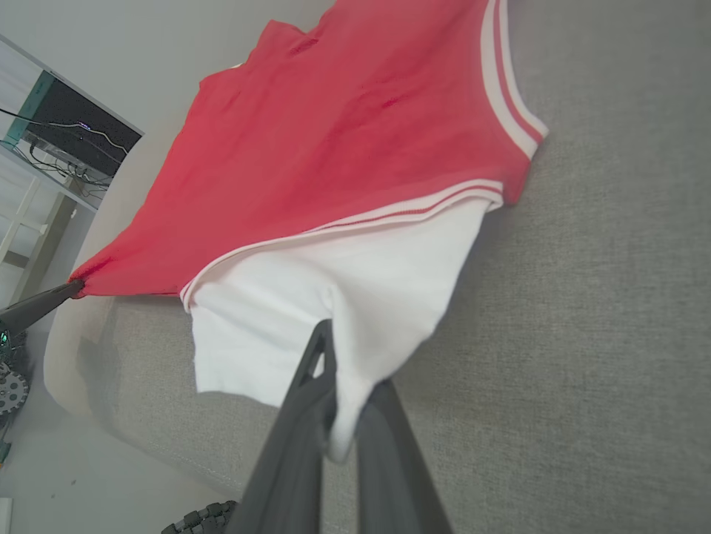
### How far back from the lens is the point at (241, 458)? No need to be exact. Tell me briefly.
Estimated at 0.21 m.

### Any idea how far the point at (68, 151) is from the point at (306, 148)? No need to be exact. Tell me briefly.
~1.85 m

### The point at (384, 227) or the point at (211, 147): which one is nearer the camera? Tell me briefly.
Closer: the point at (384, 227)

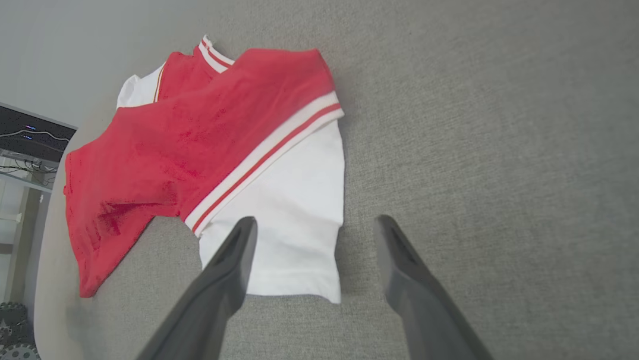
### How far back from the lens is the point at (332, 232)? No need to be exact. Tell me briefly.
Estimated at 0.17 m.

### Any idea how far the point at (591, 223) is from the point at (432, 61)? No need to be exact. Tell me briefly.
~0.11 m

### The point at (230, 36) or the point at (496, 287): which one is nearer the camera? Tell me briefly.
Closer: the point at (496, 287)

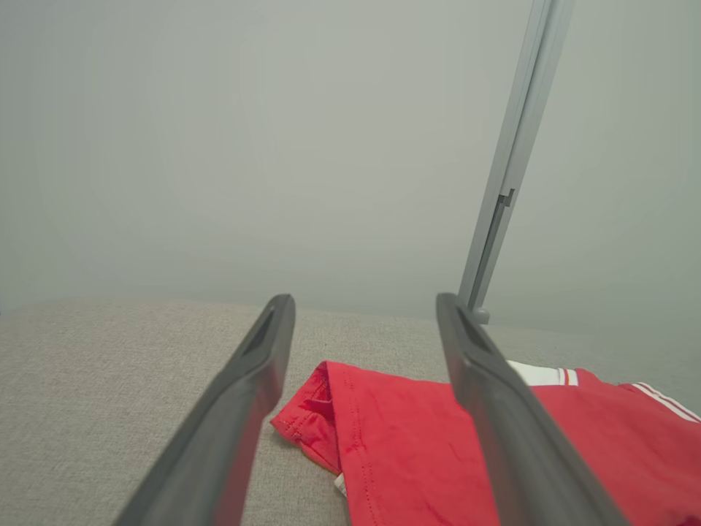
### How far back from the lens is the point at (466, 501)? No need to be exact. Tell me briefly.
Estimated at 0.20 m.

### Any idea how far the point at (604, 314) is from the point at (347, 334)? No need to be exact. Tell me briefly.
~0.70 m

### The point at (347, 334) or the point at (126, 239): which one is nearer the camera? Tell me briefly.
Closer: the point at (347, 334)

